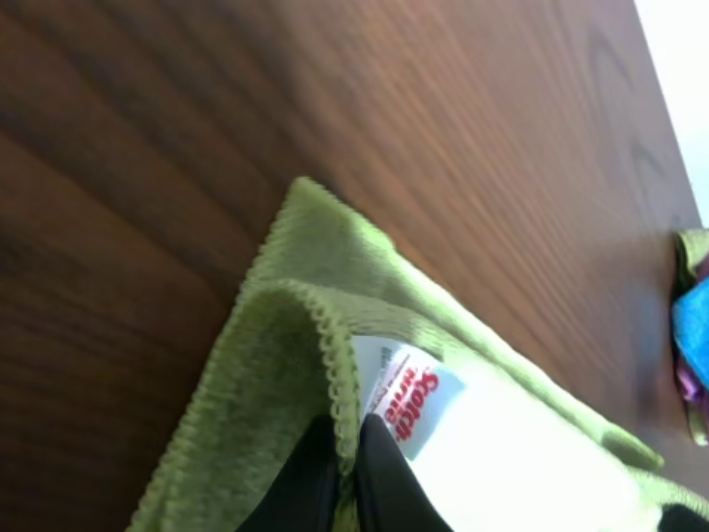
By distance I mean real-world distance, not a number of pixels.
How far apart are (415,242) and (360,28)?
66 millimetres

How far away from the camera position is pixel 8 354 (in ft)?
0.250

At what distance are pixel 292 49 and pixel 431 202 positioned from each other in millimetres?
69

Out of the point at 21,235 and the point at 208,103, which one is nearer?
the point at 21,235

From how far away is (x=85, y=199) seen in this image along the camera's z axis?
0.085 meters

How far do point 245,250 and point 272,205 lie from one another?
0.013 metres

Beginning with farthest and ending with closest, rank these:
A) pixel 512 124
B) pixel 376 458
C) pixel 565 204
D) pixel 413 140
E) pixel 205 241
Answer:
pixel 565 204 → pixel 512 124 → pixel 413 140 → pixel 205 241 → pixel 376 458

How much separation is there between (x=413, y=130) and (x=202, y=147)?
78 millimetres

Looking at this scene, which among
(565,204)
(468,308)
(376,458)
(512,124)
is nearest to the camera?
(376,458)

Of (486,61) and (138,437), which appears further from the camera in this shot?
(486,61)

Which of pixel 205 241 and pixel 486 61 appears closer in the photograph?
pixel 205 241

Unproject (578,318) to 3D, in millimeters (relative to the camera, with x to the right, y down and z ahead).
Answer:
(124, 29, 269)

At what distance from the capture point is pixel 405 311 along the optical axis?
134 mm

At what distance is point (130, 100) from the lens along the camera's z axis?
0.299 ft

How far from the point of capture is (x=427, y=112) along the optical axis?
0.538 feet

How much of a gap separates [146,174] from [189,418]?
0.162 feet

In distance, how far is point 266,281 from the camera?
0.112 m

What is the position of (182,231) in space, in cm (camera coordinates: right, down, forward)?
(-3.6, -0.7, 9.9)

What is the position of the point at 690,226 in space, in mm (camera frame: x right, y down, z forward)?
(355, -42, 515)

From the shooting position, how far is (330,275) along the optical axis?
4.97 inches

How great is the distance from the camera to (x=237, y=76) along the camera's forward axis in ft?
0.357

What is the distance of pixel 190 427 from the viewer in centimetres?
9.6
